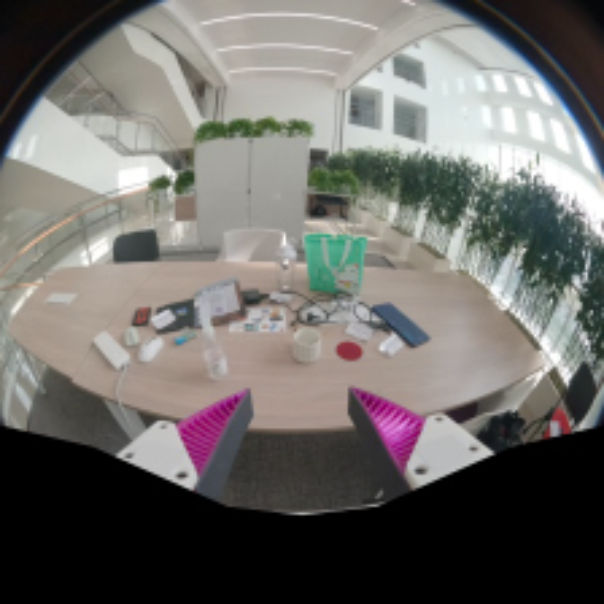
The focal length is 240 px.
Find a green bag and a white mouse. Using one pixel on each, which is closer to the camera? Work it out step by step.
Green bag: pixel (335, 262), depth ≈ 99.1 cm
White mouse: pixel (146, 351), depth ≈ 62.0 cm
Comparison: 62.0 < 99.1
Closer to the camera: white mouse
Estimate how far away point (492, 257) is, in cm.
196.6
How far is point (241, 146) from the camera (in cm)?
251.0
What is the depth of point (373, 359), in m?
0.73
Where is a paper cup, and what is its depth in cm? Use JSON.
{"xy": [306, 343], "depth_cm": 73.8}
